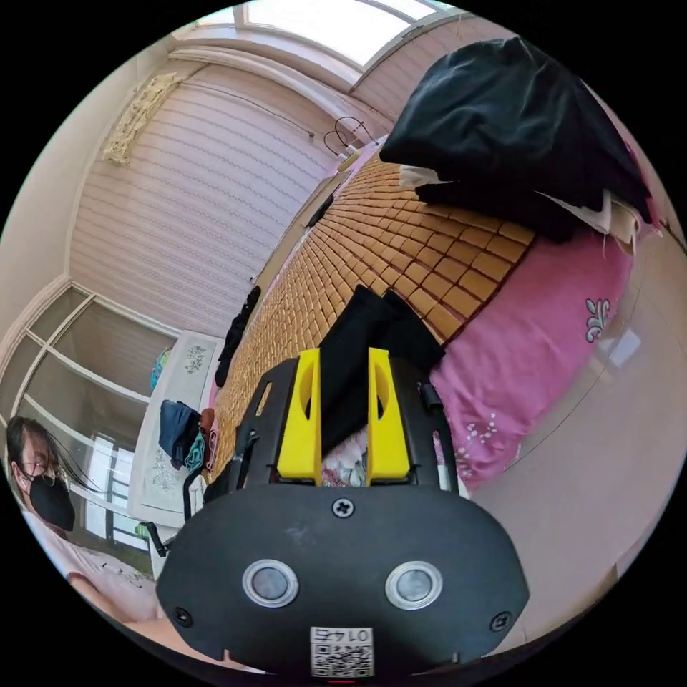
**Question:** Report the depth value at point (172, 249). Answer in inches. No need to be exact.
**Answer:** 59

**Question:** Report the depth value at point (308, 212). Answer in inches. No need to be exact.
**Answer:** 45

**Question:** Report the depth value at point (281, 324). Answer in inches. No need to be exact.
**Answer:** 25

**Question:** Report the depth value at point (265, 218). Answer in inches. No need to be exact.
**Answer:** 65

